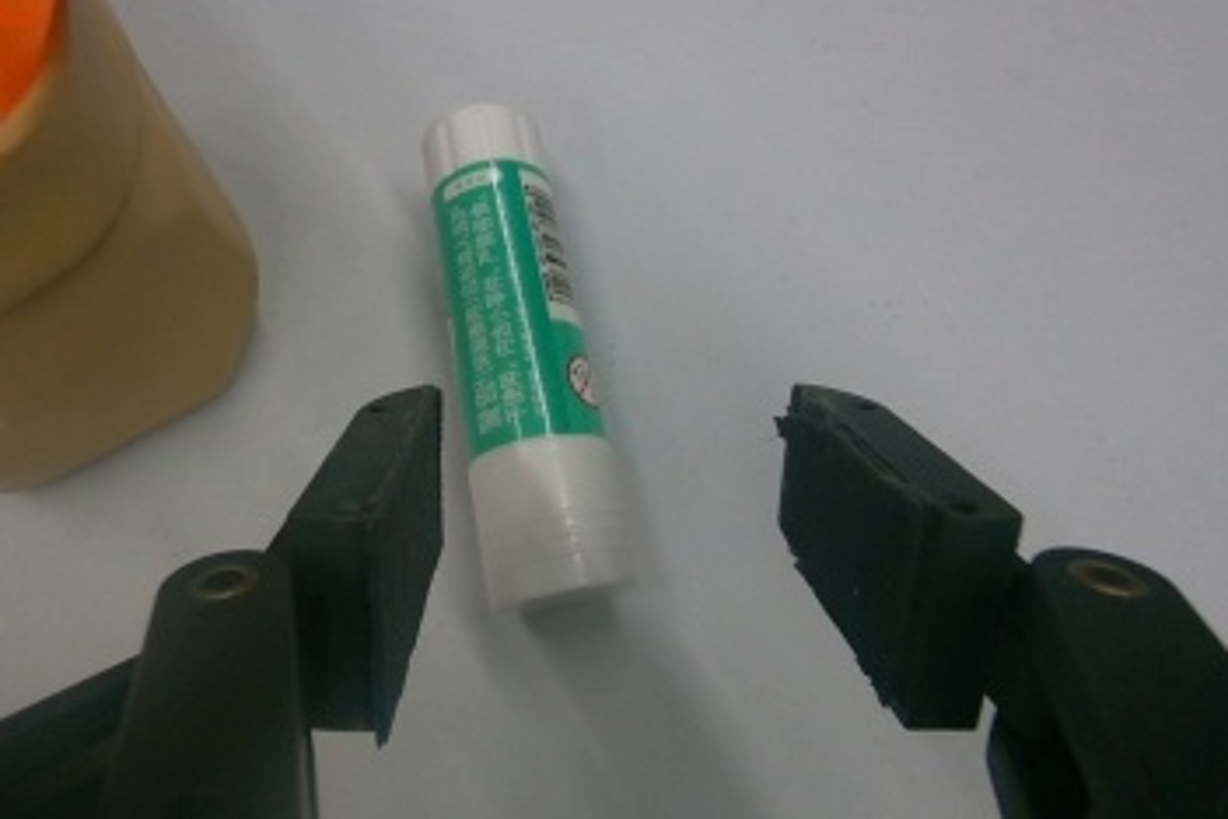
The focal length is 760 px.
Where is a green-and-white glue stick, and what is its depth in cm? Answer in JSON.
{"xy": [523, 348], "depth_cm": 13.0}
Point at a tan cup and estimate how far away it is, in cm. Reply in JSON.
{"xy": [29, 330], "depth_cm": 10.0}
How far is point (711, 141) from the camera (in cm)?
17.7
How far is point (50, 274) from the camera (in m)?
0.094
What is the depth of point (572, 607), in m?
0.140
